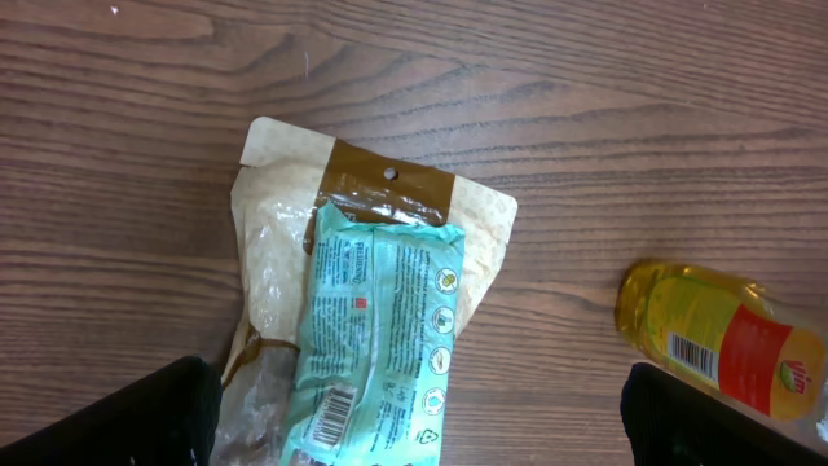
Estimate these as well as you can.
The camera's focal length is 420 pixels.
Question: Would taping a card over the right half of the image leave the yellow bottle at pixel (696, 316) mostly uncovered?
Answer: No.

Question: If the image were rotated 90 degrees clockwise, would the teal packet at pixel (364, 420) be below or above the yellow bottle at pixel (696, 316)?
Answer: Above.

